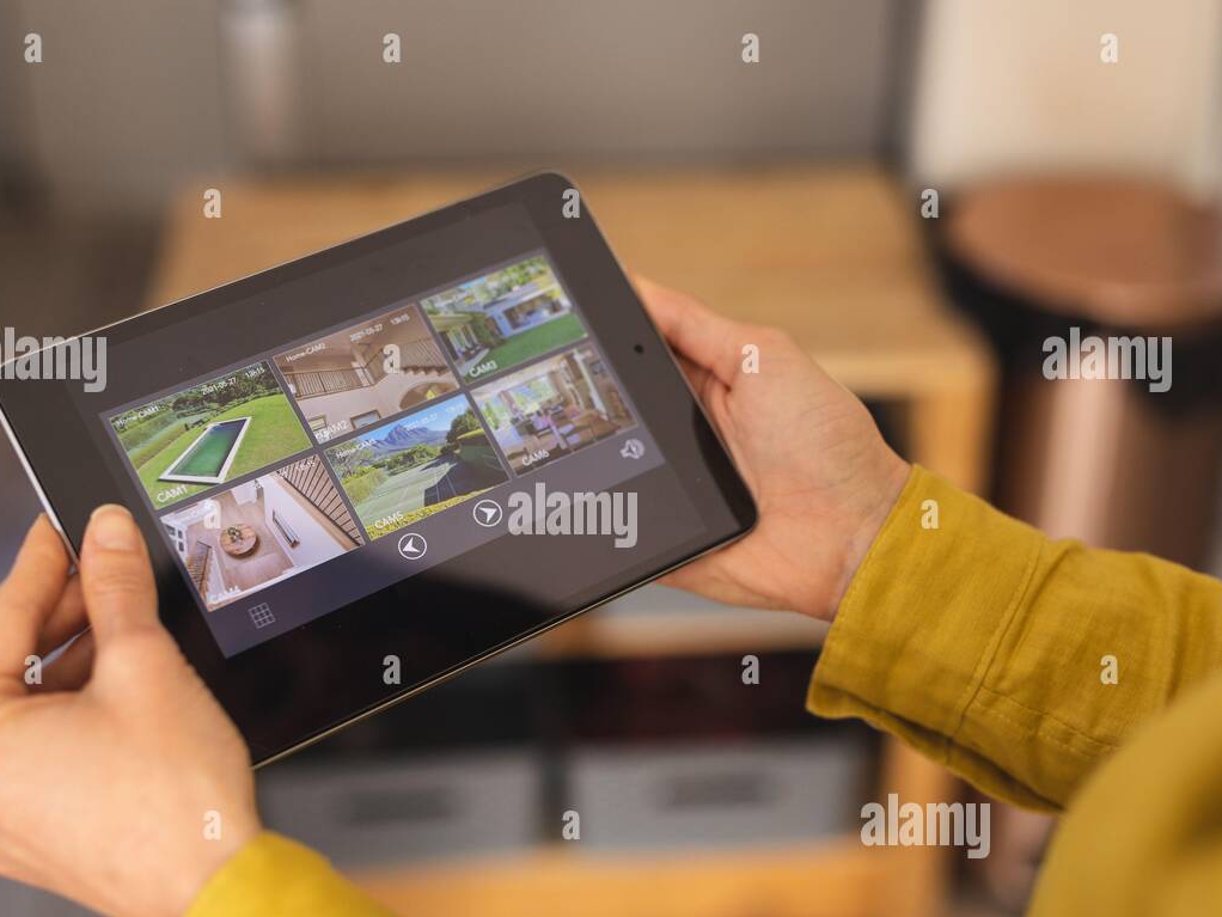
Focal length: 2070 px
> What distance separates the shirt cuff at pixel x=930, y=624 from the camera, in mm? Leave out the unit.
648
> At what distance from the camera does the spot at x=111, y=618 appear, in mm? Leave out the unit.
592
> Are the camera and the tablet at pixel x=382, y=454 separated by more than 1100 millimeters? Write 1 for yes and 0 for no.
0
